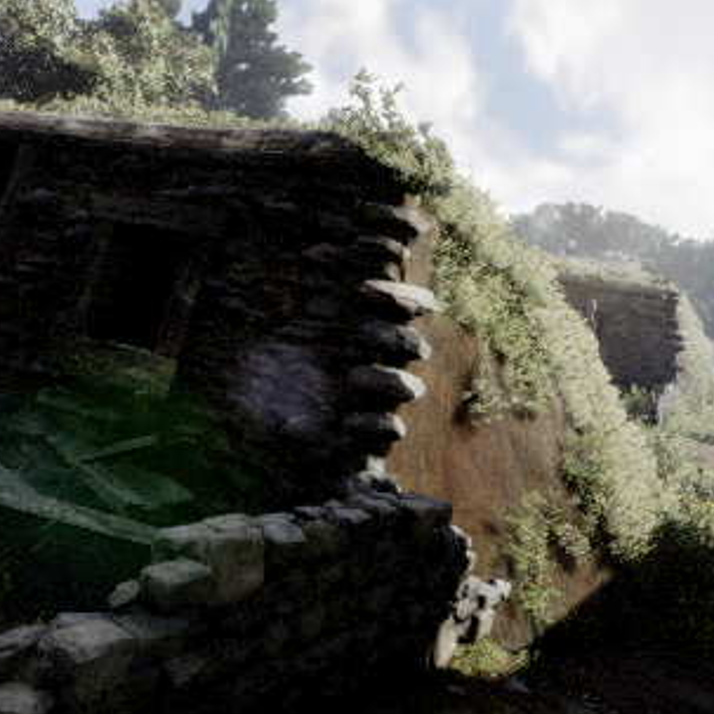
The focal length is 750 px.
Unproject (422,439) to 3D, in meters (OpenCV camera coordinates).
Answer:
(0.41, 0.50, 4.68)

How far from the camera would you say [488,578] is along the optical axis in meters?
4.89

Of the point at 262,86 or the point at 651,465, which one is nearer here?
the point at 651,465

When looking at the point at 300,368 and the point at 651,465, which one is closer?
the point at 300,368

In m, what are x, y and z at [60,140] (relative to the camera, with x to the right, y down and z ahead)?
(-2.40, -1.77, 6.14)

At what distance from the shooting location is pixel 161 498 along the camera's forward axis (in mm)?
4425

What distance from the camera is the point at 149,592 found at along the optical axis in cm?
234

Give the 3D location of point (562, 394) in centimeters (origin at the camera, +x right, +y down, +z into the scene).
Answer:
(183, 33, 666)

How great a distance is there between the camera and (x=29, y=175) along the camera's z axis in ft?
20.5

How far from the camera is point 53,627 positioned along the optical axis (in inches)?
89.0

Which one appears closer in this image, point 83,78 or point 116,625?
point 116,625

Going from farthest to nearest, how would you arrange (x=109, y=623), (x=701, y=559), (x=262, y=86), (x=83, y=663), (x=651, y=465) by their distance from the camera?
(x=262, y=86) → (x=651, y=465) → (x=701, y=559) → (x=109, y=623) → (x=83, y=663)

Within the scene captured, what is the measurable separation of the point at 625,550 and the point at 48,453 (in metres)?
4.61

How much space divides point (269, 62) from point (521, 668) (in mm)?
34923

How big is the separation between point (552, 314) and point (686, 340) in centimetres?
1298

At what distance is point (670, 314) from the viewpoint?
17376 millimetres

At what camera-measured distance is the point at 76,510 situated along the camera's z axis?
3.33 meters

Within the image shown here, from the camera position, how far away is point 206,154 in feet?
17.7

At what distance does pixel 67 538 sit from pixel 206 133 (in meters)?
3.20

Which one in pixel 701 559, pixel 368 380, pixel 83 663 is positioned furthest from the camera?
pixel 701 559

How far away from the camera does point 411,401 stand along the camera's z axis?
4.38m

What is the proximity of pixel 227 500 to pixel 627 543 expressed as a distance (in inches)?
132

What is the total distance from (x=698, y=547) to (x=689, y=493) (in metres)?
2.53
